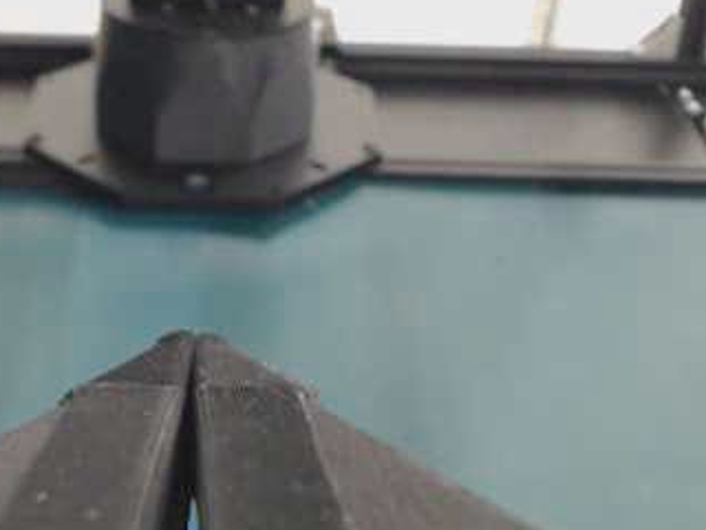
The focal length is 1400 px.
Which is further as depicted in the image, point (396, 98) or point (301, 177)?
point (396, 98)

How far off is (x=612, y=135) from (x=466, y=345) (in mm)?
266

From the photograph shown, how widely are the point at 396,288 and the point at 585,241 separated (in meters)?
0.119

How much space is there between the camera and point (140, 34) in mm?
762

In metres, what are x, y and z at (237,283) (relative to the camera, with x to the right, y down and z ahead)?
(-0.060, 0.010, 0.727)

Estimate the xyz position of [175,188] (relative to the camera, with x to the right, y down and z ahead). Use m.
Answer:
(-0.100, -0.043, 0.787)

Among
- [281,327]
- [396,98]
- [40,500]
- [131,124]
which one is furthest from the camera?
[396,98]

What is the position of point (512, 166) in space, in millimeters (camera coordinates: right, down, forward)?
(94, -58, 844)

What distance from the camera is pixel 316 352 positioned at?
2.222 feet

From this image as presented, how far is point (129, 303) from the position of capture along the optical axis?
27.82 inches

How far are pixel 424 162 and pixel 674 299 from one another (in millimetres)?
182

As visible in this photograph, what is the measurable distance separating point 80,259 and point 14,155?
0.113 meters

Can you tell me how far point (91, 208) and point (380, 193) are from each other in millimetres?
167

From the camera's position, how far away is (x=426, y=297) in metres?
0.726

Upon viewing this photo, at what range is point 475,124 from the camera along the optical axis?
0.907 meters

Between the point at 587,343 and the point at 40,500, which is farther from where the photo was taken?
the point at 587,343

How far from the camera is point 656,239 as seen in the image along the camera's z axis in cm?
79.0

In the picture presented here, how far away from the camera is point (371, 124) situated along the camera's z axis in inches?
34.32

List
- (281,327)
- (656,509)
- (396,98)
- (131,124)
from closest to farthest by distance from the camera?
1. (656,509)
2. (281,327)
3. (131,124)
4. (396,98)

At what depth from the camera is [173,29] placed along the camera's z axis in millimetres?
758

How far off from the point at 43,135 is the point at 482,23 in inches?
32.40

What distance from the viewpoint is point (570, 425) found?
0.640 m

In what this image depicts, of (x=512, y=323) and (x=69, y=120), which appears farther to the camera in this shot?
(x=69, y=120)
